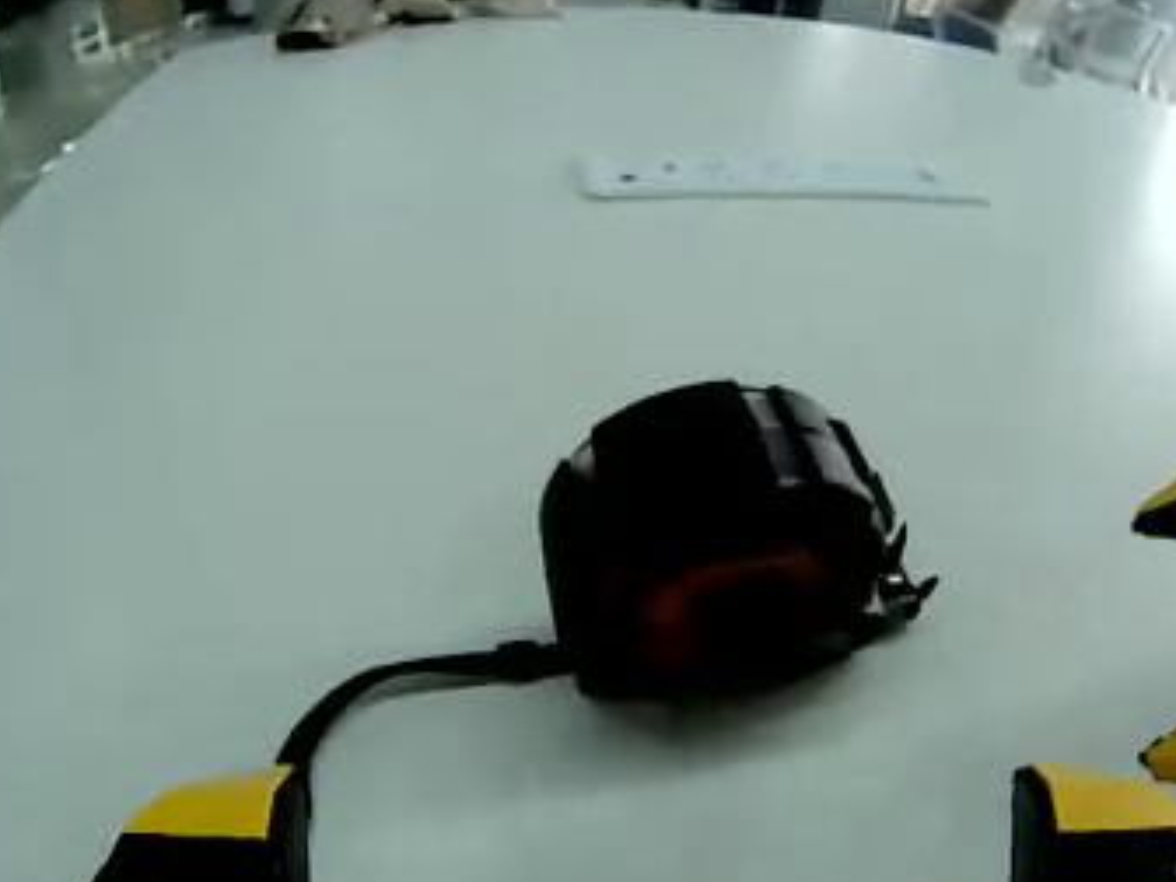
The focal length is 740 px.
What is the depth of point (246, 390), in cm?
27.2
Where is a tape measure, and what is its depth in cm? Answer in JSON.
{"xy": [712, 533], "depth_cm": 15.2}
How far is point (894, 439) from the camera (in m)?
0.295
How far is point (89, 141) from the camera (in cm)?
47.7
